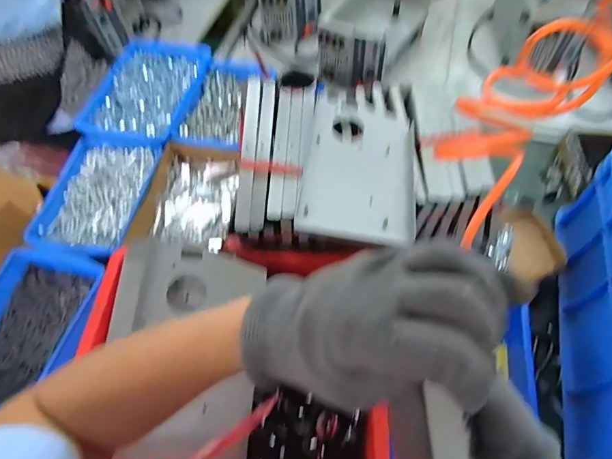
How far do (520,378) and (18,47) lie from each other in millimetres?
1181

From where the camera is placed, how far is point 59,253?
0.714 m

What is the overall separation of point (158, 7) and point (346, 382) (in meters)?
1.270

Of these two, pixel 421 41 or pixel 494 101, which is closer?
pixel 494 101

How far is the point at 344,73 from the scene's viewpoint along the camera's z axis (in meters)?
0.919

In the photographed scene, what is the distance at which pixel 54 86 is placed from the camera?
36.95 inches

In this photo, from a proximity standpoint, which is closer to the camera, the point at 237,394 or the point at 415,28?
the point at 237,394

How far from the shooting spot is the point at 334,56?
2.959ft

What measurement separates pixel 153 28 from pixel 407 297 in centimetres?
126.7

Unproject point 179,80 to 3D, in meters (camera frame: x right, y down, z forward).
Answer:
(-0.295, -0.350, 0.914)

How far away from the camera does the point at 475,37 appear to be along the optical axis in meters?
1.049

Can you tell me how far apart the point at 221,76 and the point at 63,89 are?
39.1 centimetres

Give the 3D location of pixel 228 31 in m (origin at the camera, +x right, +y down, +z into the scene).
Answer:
(-0.220, -0.572, 1.112)

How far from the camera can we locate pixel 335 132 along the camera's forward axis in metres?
0.632

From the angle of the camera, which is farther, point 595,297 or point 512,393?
point 595,297

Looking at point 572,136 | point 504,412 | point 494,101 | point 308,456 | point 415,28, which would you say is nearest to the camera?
point 504,412

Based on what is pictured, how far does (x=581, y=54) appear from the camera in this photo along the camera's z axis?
873 mm

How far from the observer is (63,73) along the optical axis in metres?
0.951

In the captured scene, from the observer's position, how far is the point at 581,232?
0.618m

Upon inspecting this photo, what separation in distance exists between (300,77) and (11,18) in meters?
0.643

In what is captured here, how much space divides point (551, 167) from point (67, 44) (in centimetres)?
115.5

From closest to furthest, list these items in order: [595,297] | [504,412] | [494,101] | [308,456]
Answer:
[504,412] < [494,101] < [308,456] < [595,297]

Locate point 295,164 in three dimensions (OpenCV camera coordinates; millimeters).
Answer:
(-15, -101, 589)
